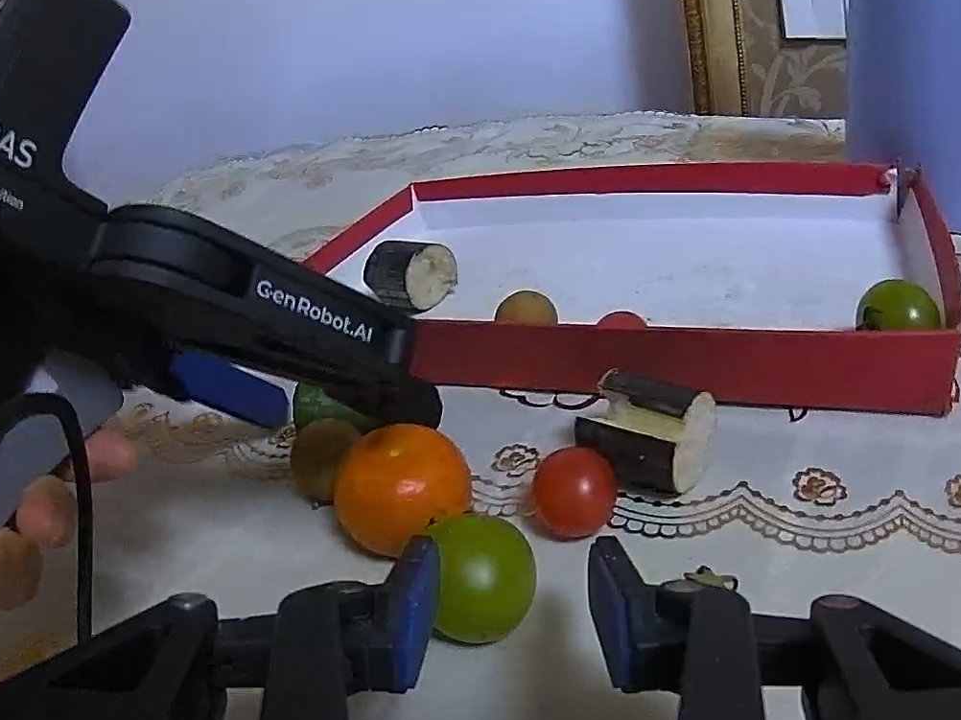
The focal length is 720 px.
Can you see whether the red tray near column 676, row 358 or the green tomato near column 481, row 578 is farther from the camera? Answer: red tray
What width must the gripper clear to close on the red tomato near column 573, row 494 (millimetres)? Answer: 26
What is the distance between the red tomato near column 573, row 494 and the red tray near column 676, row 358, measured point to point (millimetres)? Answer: 74
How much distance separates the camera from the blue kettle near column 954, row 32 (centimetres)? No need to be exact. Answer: 31
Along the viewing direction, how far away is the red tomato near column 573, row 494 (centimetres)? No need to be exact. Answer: 21
